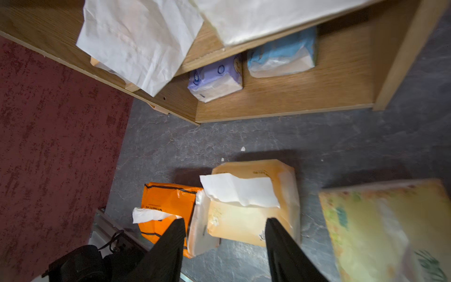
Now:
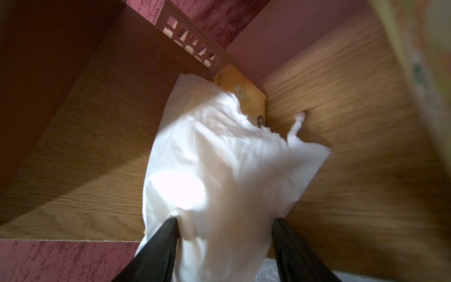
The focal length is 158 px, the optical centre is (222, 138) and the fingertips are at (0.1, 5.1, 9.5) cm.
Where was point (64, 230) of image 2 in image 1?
[22, 35]
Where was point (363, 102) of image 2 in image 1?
out of view
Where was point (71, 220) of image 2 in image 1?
[26, 29]
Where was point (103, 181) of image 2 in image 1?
[51, 13]
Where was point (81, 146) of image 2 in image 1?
out of view
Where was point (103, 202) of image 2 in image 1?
[52, 29]
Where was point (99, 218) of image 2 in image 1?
[50, 39]
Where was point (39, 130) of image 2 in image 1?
out of view
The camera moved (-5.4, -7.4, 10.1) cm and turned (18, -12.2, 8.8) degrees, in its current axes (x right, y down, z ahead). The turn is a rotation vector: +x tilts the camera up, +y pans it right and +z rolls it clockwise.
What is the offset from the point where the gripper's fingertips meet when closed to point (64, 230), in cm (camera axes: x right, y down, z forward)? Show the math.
In image 1: (22, 35)
Lens distortion: small, but non-square pixels can throw off triangulation
Estimated depth ≈ 11.9 cm
Right of the camera ≈ -11.9 cm
Down from the camera ≈ 6.5 cm
From the fingertips = (right, down, depth) − fingertips = (-11.9, 6.5, 11.9) − (0.1, 5.1, 9.5) = (-12.0, 1.4, 2.4) cm
If I closed now, would that point be between the fingertips? no
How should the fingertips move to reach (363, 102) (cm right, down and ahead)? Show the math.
In image 1: out of view, so can't triangulate
Estimated depth ≈ 8.8 cm
Right of the camera = (x − centre x) × depth / focal length = (363 − 222) × 8.8 / 158 = 7.9 cm
Down from the camera = (y − centre y) × depth / focal length = (102 − 138) × 8.8 / 158 = -2.0 cm
From the fingertips = (right, down, depth) − fingertips = (7.9, -2.0, 8.8) − (0.1, 5.1, 9.5) = (7.8, -7.1, -0.7) cm
If I closed now, would that point be between the fingertips? no
